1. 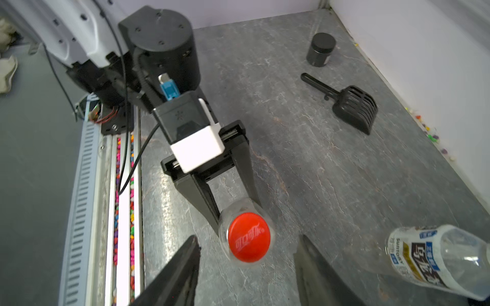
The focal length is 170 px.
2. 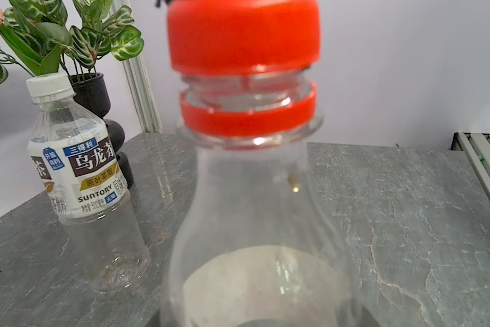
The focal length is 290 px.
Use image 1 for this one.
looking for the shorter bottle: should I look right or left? Right
